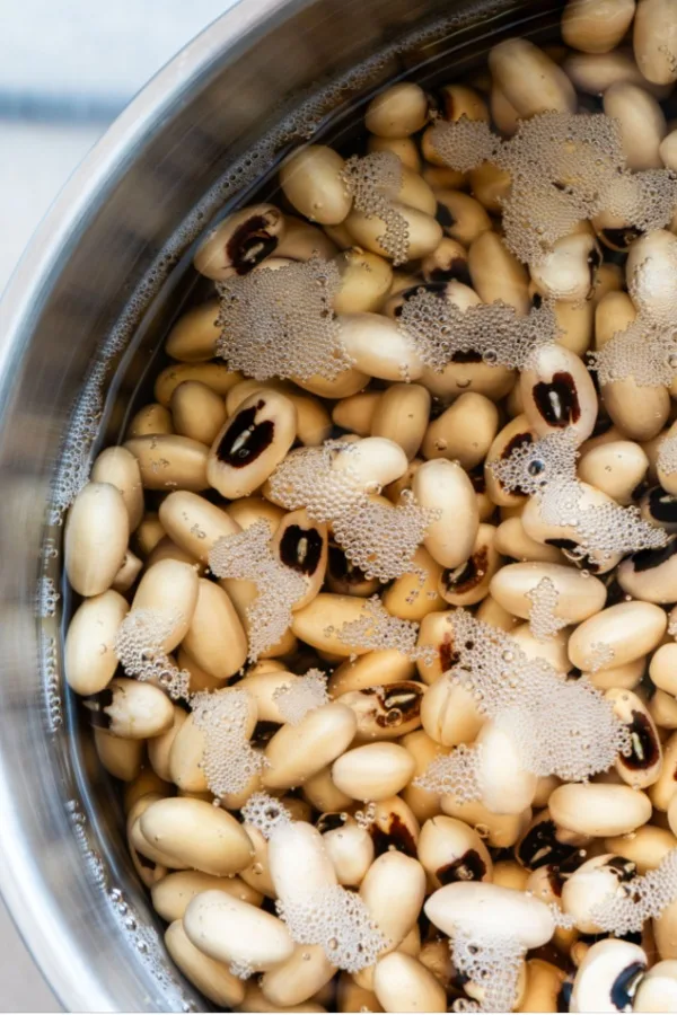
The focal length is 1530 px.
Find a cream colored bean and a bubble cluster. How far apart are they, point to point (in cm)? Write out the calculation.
Cream colored bean: pixel (491, 912), depth: about 13.9 cm
Bubble cluster: pixel (352, 510), depth: about 14.8 cm
Difference across the image: about 3.8 cm
Depth difference = 14.8 - 13.9 = 0.9 cm
Total distance = sqrt(difference across the image^2 + depth difference^2) = sqrt(3.8^2 + 0.9^2) = 3.9 cm
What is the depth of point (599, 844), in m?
0.144
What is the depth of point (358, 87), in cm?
15.5
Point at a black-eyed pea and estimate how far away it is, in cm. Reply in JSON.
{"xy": [559, 577], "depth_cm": 14.5}
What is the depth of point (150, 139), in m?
0.136
